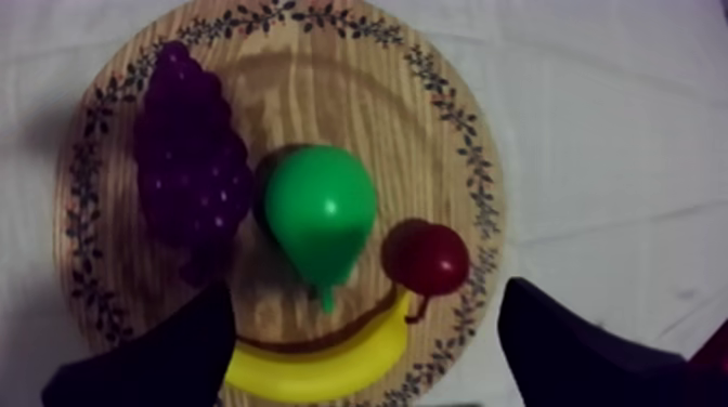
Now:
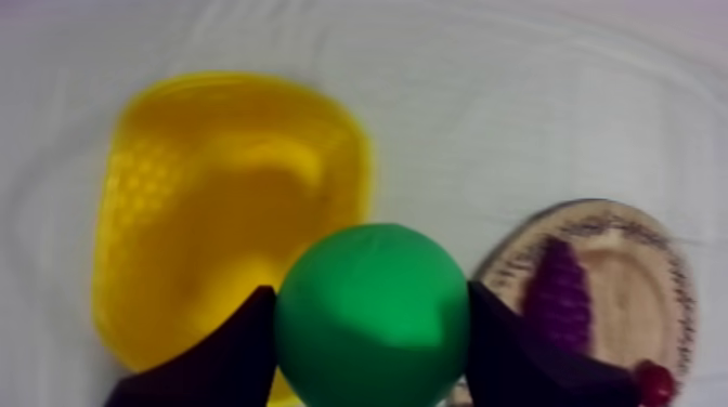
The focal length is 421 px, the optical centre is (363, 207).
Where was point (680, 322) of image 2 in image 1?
[464, 149]
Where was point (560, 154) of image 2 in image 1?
out of view
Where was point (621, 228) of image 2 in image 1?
[301, 17]
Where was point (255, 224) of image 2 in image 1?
out of view
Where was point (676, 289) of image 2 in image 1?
[439, 99]
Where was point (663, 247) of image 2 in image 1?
[394, 37]
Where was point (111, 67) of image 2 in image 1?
out of view
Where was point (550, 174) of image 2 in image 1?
out of view
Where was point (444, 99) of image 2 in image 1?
out of view
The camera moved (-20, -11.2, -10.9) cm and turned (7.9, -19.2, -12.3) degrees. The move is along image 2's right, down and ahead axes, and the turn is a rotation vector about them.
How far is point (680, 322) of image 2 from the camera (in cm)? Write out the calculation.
Same point in image 1: (464, 149)
Lens distortion: too large to triangulate
Depth ≈ 37.8 cm
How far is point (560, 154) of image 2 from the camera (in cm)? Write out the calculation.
Same point in image 1: out of view, so can't triangulate
Depth ≈ 39.9 cm
